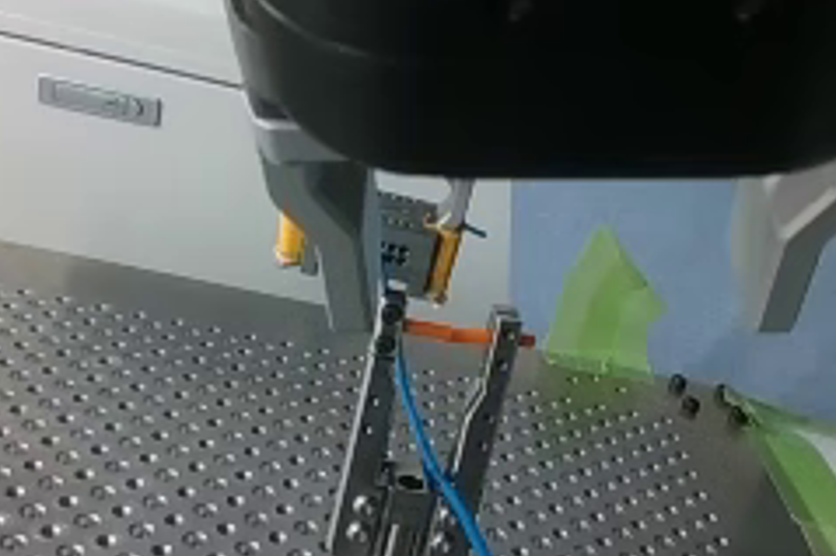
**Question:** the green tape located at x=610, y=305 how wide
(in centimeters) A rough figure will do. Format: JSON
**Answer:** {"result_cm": 7}

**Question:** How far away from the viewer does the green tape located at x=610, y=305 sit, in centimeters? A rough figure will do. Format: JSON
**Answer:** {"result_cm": 68}

